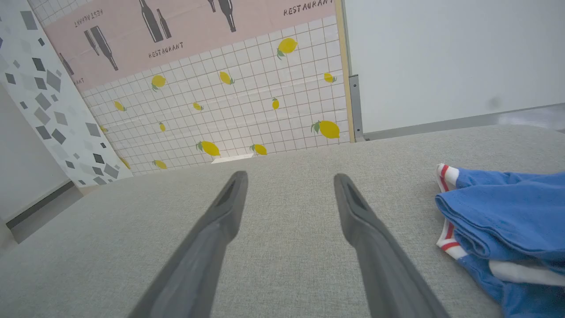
[request] Distance of the spot at pixel 209,141 from camera < 30 in? (Y/N)
[reply] N
[request] Distance of the spot at pixel 451,304 from camera < 3 in? (Y/N)
[reply] N
[request] Distance of the spot at pixel 219,44 from camera < 50 in? (Y/N)
[reply] Y
[request] Distance of the spot at pixel 234,127 from camera < 70 in? (Y/N)
[reply] Y
[request] Distance of the spot at pixel 254,219 from camera < 6 in? (Y/N)
[reply] N
[request] Distance of the spot at pixel 506,194 from camera < 20 in? (Y/N)
[reply] Y
